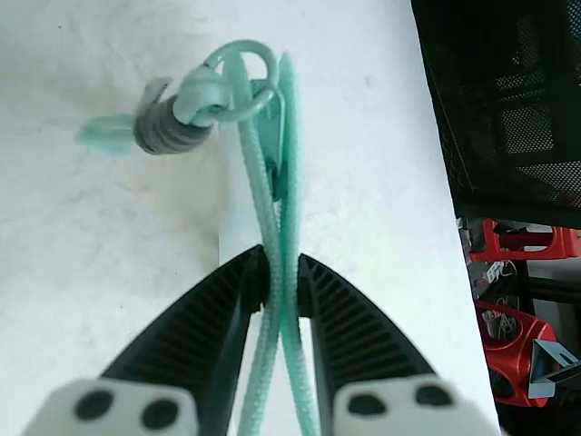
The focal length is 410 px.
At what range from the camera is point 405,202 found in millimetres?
455

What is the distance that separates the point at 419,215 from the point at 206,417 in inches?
16.60

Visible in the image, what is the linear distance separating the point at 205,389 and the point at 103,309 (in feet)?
0.65

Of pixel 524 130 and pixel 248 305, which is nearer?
pixel 248 305

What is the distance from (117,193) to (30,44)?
9.7 cm

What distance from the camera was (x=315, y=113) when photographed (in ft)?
1.23

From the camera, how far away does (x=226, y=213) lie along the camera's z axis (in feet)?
1.02

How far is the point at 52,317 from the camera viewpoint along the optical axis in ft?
0.77

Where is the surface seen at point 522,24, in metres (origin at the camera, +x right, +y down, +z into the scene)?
(0.256, -0.223, 0.470)

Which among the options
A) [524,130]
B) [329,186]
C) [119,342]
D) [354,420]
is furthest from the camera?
[524,130]

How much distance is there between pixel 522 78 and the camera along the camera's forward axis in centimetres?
49.7

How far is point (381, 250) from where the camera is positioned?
42.5cm

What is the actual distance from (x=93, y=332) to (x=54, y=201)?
8.1 centimetres

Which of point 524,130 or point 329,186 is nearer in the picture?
point 329,186

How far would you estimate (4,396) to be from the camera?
0.22 m

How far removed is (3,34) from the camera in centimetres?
22.5

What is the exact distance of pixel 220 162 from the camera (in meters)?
0.31

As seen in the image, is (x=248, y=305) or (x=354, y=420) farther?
(x=248, y=305)

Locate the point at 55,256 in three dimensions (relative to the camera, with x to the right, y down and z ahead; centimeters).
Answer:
(-14.0, 2.2, 23.6)

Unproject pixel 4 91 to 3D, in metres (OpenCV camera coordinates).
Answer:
(-0.162, -0.070, 0.224)

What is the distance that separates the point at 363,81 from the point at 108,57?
248 mm

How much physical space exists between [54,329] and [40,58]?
0.16 meters

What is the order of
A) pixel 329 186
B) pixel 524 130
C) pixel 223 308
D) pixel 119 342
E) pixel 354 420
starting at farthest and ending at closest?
pixel 524 130
pixel 329 186
pixel 119 342
pixel 223 308
pixel 354 420
